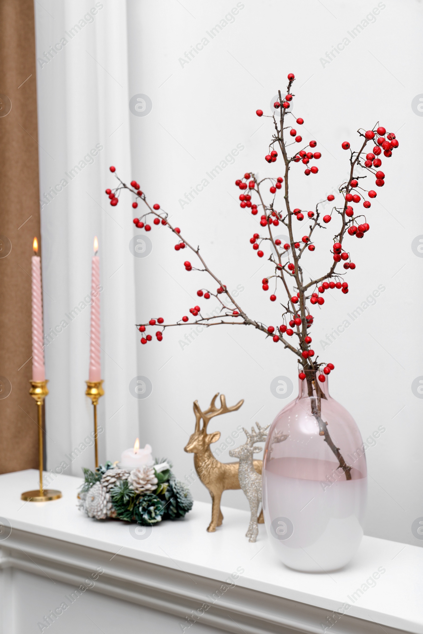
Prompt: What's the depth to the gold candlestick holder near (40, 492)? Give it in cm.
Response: ~165.4 cm

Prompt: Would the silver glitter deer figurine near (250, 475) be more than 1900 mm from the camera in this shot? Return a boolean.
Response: false

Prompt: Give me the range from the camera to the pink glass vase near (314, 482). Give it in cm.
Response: ~122.9 cm

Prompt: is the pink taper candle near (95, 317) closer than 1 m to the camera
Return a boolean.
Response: false

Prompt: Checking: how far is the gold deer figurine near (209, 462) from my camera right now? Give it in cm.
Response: ~140.6 cm

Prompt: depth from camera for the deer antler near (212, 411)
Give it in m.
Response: ~1.425 m

